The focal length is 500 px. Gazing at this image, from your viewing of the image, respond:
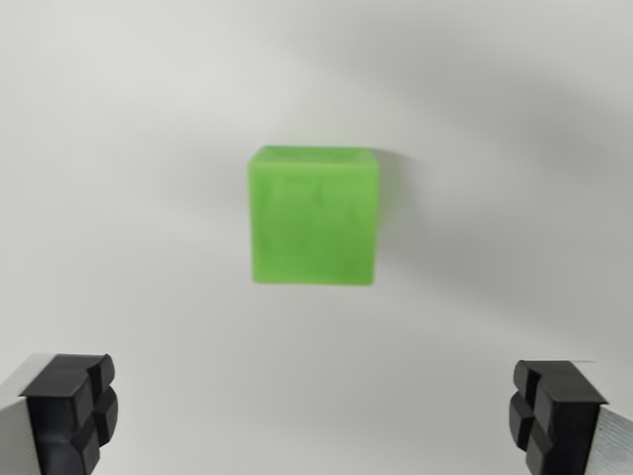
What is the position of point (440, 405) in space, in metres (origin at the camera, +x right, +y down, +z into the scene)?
(0.069, 0.099, 0.299)

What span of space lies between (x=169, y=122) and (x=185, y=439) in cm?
18.9

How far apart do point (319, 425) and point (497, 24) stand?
0.786 ft

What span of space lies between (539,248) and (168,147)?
0.203 metres

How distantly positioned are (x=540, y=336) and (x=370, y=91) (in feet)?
0.547

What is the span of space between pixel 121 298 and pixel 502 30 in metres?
0.243

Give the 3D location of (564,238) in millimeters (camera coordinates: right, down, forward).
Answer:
(128, 0, 269)

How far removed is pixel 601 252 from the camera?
0.271 metres

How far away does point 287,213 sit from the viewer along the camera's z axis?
0.215 meters

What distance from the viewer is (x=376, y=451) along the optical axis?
30.9cm

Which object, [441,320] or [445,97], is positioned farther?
[441,320]

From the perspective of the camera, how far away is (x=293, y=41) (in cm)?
24.4

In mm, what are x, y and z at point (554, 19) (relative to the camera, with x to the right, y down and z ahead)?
(109, -104, 239)

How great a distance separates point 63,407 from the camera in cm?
8.9

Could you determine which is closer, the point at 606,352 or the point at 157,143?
the point at 157,143

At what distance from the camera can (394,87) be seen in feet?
0.817

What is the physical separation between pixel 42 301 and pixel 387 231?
0.196 m

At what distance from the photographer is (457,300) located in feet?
0.919

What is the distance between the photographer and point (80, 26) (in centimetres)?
24.3

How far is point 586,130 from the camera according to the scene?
0.832ft

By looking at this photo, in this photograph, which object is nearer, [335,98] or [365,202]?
[365,202]

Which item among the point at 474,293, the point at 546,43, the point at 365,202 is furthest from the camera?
the point at 474,293

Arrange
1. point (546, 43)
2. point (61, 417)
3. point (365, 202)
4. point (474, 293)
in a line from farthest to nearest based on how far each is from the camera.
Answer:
1. point (474, 293)
2. point (546, 43)
3. point (365, 202)
4. point (61, 417)
